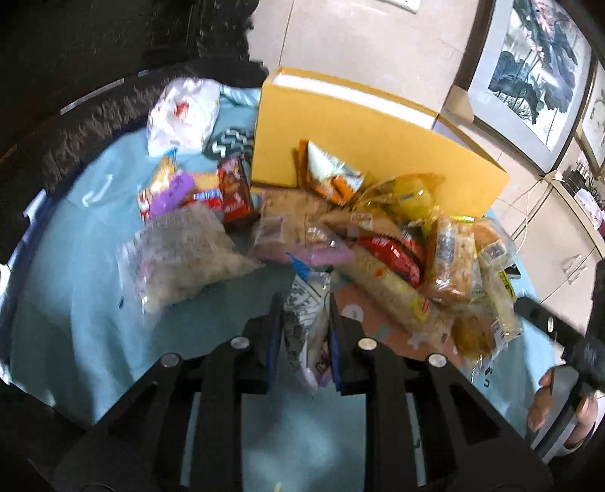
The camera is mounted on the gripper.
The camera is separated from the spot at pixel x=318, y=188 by 19 cm.
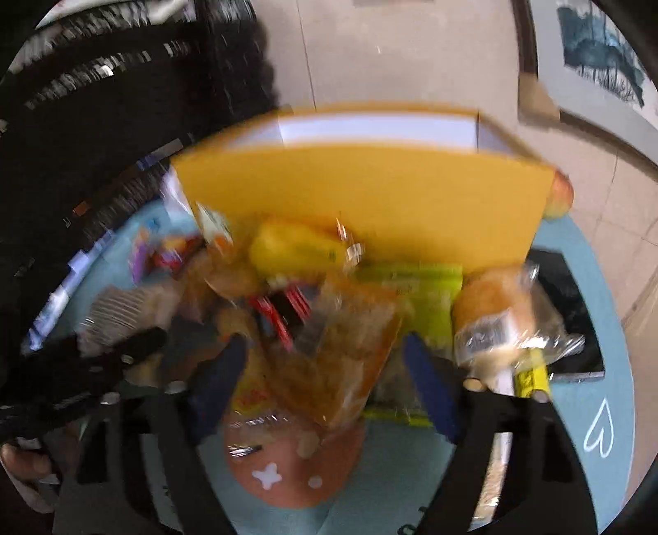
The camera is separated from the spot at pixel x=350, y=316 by 13 cm.
